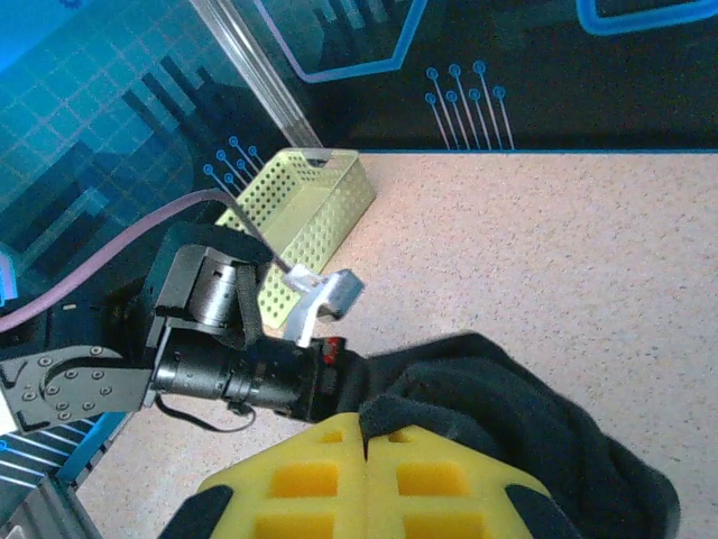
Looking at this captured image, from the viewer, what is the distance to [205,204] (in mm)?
782

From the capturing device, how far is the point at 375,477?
0.065 m

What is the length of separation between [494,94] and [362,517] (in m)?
0.631

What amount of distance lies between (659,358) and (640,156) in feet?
0.880

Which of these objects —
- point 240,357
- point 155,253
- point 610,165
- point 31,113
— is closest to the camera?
point 240,357

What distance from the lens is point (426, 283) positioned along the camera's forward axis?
21.84 inches

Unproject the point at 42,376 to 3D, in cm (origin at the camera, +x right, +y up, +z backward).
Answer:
(-18.2, -5.9, -24.9)

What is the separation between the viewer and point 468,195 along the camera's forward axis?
61.8 cm

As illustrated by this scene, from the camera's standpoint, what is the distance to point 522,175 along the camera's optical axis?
0.593 m

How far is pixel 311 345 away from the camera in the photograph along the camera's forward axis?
1.133 feet

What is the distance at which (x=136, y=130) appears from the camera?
681 millimetres

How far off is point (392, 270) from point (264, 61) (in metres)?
0.469

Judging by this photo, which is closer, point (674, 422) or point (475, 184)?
point (674, 422)

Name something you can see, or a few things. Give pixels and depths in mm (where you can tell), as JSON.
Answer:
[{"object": "shirt", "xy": [526, 416]}, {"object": "basket", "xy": [307, 197], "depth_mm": 800}]

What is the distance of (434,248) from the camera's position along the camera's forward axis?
586 millimetres

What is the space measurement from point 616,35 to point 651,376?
1.151 feet

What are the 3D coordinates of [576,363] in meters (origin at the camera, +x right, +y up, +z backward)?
(0.203, -0.084, -0.411)

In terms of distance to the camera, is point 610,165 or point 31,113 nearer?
point 610,165
